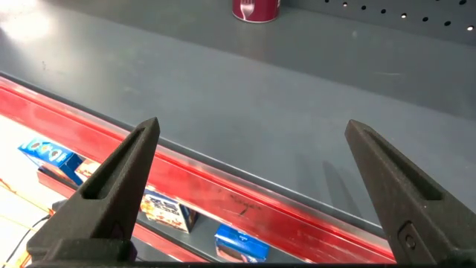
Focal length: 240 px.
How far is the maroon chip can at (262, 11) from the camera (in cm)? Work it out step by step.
Actual size ≈ 6.3 cm
Opposite edges: (233, 11), (278, 11)
Apparent size = 278 − 233 = 45 px
Depth = focal length × actual size ÷ apparent size = 240 × 6.3 ÷ 45 = 33.6 cm
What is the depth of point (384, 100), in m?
0.223
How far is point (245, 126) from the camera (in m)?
0.198
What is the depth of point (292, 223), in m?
0.164
